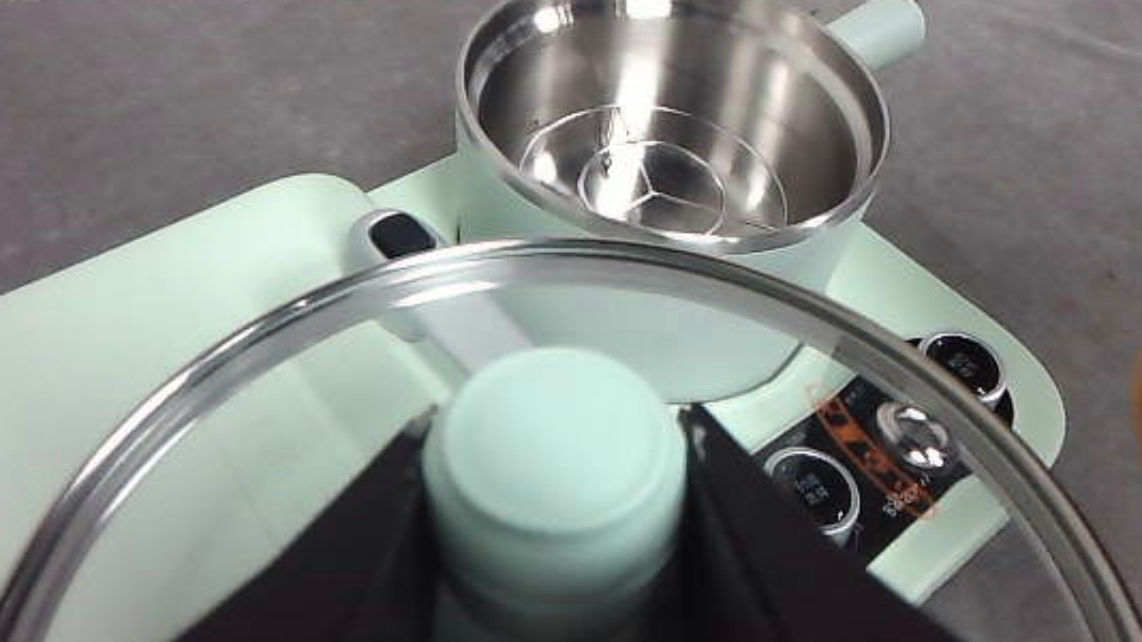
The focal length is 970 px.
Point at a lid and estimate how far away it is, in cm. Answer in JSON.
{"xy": [257, 488], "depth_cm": 28.9}
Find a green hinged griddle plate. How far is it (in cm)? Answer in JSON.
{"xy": [24, 379], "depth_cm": 31.0}
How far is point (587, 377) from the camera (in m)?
0.117
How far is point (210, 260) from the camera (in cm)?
35.2
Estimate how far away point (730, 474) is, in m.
0.101
